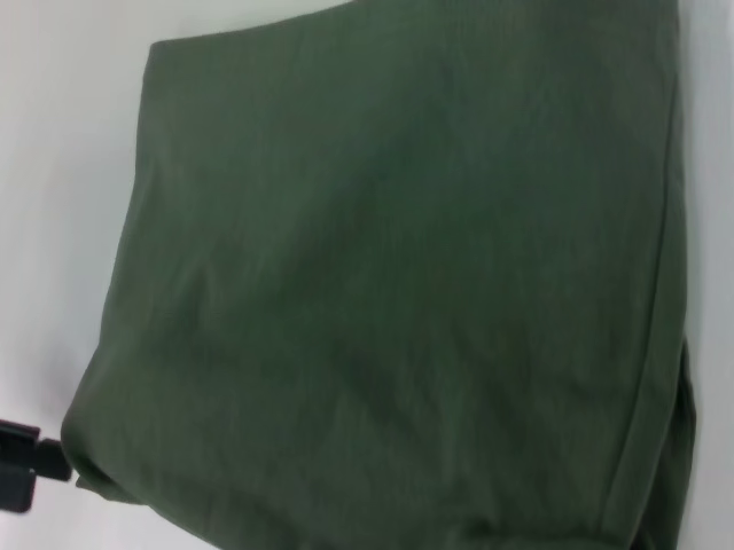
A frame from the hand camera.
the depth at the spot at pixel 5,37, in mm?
Depth: 516 millimetres.

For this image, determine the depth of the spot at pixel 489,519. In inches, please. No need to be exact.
It's roughly 9 inches from the lens.

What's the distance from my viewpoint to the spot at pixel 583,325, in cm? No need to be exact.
Depth: 24 centimetres.

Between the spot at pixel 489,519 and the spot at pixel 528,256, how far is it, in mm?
Roughly 93 millimetres in a straight line.

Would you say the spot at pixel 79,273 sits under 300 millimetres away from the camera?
No.

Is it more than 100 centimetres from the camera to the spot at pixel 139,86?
No.

